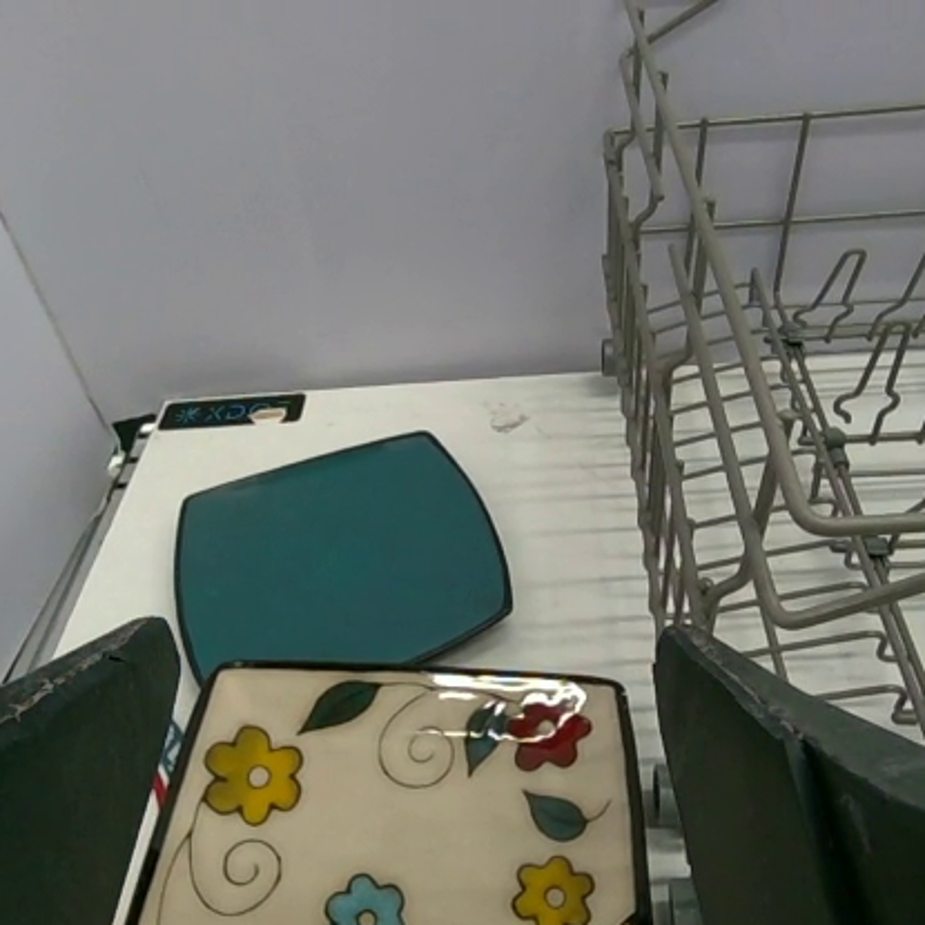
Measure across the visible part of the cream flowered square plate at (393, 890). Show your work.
True span ≈ 21.1 cm
Edges: (150, 868), (645, 868)
Span in pixels = 645 - 150 = 495 px
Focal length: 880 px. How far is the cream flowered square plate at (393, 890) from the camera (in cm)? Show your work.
Depth = focal length * true span / span in pixels = 880 * 21.1 / 495 = 37.5 cm
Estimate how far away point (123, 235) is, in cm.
58.1
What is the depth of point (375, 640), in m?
0.464
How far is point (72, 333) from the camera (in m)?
0.634
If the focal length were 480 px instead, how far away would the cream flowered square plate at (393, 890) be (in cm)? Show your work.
Depth = focal length * true span / span in pixels = 480 * 21.1 / 495 = 20.5 cm
